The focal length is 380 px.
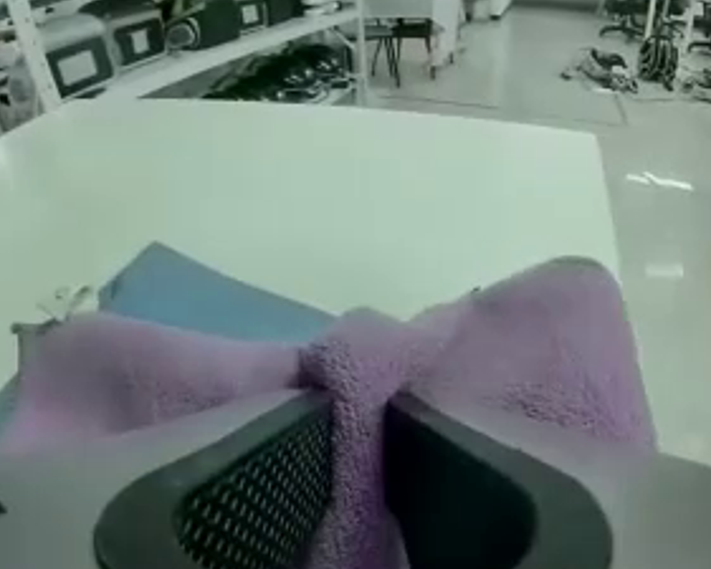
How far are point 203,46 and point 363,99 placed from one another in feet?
4.428

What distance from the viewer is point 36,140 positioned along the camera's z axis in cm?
41.2

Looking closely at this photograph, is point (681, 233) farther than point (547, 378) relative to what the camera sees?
Yes

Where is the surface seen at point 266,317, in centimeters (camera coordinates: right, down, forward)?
(-3.8, 1.5, 16.4)

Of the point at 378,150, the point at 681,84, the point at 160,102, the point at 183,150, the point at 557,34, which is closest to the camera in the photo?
the point at 378,150

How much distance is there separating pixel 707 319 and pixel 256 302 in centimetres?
145.7

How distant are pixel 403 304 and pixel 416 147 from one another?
14.8 cm

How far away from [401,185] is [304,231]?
0.071m

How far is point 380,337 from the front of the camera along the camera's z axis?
0.115 meters

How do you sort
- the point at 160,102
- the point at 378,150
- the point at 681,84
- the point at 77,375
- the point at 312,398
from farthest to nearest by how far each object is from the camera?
the point at 681,84 > the point at 160,102 > the point at 378,150 > the point at 77,375 > the point at 312,398

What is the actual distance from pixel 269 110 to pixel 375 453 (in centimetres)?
34.8

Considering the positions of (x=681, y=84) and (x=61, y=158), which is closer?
(x=61, y=158)

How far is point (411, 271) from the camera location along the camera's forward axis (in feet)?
0.612

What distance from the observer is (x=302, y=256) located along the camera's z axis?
0.201 m

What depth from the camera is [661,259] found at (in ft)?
3.957

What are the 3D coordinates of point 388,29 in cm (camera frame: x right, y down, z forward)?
(24.6, -187.4, 240.5)

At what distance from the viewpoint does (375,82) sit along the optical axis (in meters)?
2.673

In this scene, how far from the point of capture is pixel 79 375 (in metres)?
0.130

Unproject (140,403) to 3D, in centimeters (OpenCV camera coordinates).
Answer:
(-7.5, 4.4, 12.6)

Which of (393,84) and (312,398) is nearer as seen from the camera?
(312,398)

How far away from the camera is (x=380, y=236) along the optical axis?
20.6 centimetres

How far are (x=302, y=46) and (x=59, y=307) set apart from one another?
2522mm

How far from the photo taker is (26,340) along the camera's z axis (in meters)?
0.171
